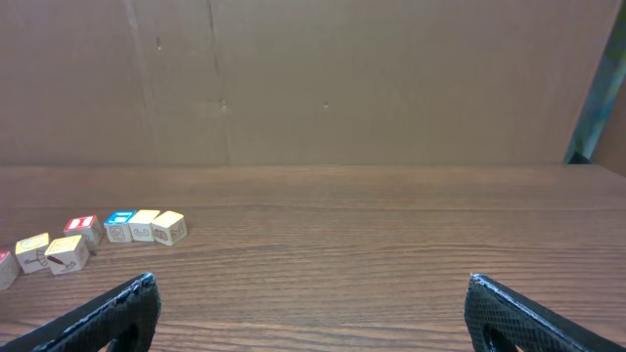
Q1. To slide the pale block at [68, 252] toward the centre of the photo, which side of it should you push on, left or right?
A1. left

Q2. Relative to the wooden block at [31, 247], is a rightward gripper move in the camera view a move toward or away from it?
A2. away from

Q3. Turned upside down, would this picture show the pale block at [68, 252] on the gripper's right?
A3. yes

